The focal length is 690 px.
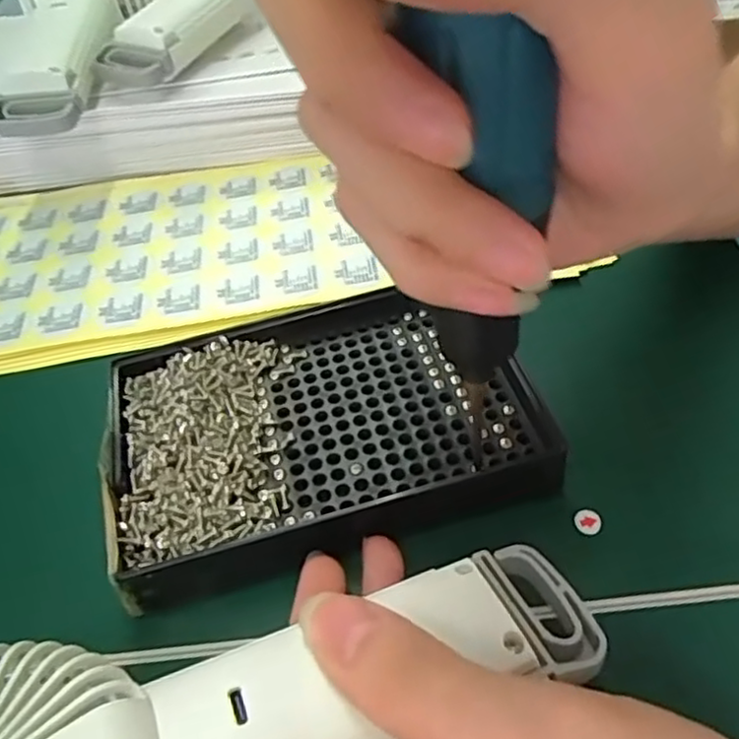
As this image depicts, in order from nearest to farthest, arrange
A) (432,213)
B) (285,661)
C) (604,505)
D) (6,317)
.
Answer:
(432,213), (285,661), (604,505), (6,317)

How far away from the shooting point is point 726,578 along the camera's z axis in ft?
0.664

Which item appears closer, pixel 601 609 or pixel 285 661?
pixel 285 661

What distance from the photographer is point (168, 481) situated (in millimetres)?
219

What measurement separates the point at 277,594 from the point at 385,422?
2.57 inches

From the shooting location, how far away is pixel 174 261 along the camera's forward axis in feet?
1.040

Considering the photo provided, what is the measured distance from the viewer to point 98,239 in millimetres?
334

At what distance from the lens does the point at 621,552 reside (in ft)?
0.691

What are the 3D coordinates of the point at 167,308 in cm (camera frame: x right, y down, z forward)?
(-8.7, -2.6, 29.7)

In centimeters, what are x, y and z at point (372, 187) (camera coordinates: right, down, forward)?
(0.1, -3.5, 13.4)

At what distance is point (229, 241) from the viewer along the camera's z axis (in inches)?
12.71

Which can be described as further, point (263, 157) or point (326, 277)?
point (263, 157)

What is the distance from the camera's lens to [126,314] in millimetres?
297

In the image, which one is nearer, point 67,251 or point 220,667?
point 220,667

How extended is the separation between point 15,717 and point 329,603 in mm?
69

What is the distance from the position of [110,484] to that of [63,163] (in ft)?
0.752

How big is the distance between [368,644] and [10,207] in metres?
0.322

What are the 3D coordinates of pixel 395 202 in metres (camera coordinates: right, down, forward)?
(0.005, -0.032, 0.134)

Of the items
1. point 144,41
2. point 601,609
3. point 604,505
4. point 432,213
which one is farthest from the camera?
point 144,41

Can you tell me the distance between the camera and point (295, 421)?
0.238 metres

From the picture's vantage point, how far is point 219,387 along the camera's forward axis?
244 millimetres

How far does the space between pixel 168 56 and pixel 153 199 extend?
6.9cm
